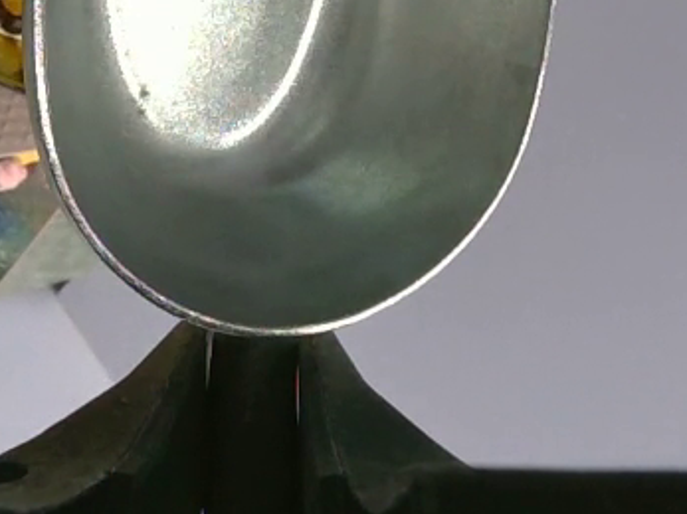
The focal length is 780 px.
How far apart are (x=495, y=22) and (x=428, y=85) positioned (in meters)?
0.014

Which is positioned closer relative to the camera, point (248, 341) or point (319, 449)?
point (319, 449)

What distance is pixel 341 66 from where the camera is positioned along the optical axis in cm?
12.9

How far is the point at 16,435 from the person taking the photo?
674 millimetres

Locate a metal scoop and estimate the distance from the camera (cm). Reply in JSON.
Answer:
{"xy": [307, 40], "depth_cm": 12.7}

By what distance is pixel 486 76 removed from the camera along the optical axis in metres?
0.125

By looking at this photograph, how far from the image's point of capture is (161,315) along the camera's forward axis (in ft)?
2.544

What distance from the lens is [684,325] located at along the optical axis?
23.83 inches

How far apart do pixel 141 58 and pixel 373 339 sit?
0.604 meters

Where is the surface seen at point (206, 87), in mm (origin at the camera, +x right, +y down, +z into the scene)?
(-21, -26, 119)

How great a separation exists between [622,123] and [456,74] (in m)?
0.521

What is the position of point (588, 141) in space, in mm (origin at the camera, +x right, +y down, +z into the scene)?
(190, -90, 617)

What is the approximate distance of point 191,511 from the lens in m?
0.097

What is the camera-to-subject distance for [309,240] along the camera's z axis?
121 millimetres

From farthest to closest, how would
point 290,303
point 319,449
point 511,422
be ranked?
point 511,422
point 290,303
point 319,449

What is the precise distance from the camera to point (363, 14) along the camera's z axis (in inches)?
5.08

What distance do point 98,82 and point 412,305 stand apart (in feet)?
1.948

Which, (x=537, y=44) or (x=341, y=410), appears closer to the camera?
(x=341, y=410)
